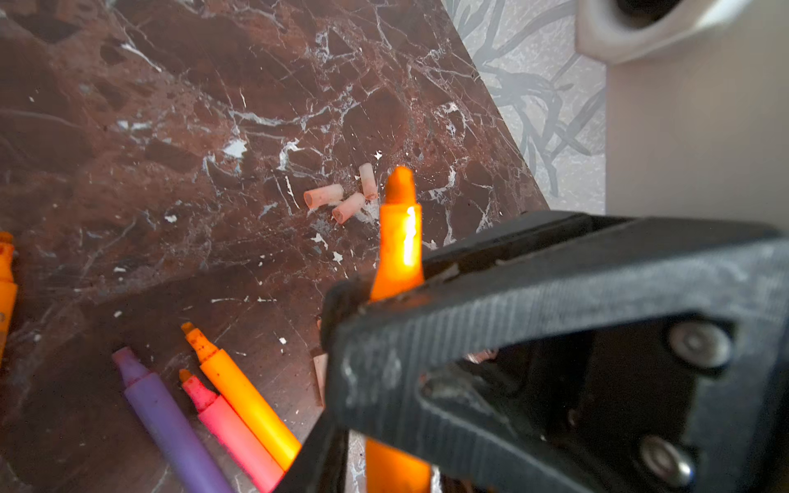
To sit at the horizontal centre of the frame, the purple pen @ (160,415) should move right.
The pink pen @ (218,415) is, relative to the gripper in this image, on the left.
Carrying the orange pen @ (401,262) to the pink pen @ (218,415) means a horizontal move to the left in the frame.
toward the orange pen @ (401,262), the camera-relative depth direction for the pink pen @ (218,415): closer
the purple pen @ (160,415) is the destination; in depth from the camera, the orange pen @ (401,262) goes farther
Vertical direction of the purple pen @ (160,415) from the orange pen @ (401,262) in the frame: down
